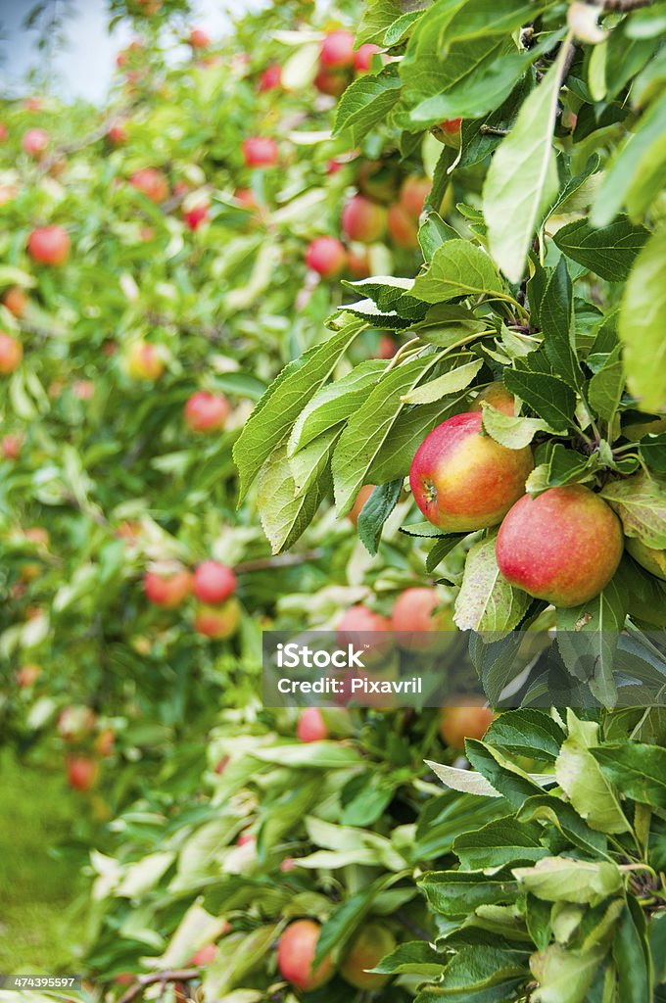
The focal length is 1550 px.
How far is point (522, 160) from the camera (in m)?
0.787
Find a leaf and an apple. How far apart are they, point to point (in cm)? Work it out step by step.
Leaf: at (524, 175), depth ≈ 78.4 cm
Apple: at (560, 545), depth ≈ 85.5 cm
Gap in the image plane ≈ 19.2 cm
Depth gap = 85.5 − 78.4 = 7.1 cm
Straight-line distance = √(gap in the image plane² + depth gap²) = √(19.2² + 7.1²) = 20.5 cm
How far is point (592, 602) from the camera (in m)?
0.900
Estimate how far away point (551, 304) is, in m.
0.889
